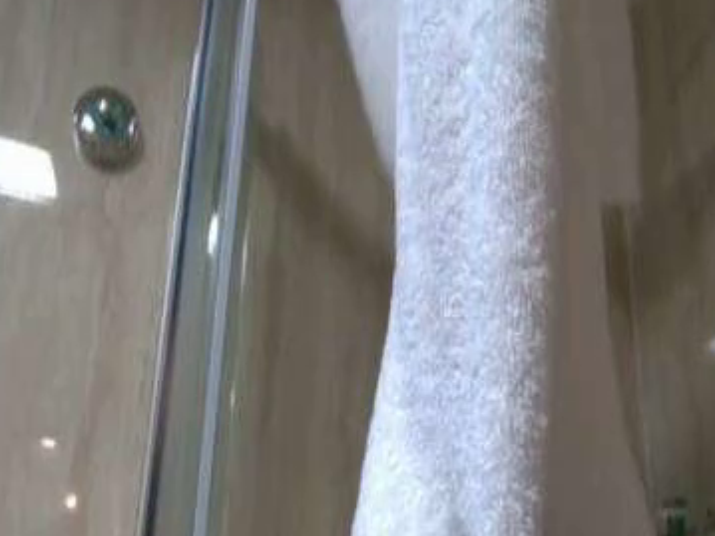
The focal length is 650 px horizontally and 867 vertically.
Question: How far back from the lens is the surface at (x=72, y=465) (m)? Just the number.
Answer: 0.914

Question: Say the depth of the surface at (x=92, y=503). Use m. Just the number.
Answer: 0.904

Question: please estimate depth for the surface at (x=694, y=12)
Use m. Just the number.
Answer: 1.182

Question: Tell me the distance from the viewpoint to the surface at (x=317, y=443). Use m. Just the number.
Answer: 1.005

